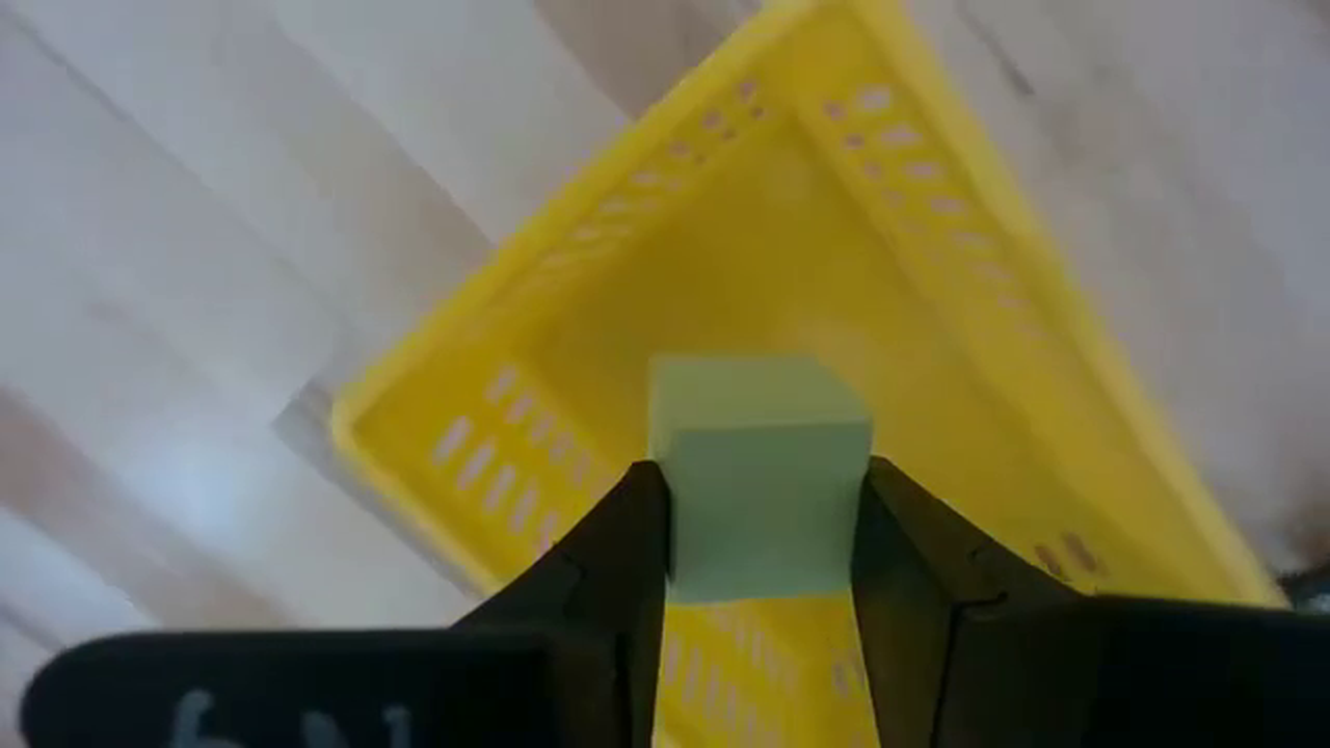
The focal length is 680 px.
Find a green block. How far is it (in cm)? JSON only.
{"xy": [759, 422], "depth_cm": 9.7}
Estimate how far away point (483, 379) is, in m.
0.15
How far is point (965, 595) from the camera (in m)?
0.06
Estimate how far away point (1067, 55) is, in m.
0.14
